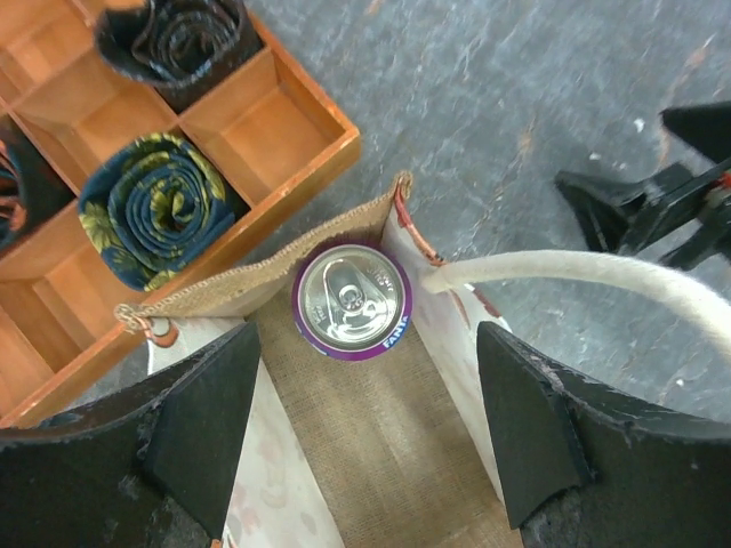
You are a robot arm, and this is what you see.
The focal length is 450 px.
**Is the fingertip distance to the rolled fabric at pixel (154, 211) shorter than 5.7 inches? Reply YES or NO.**
NO.

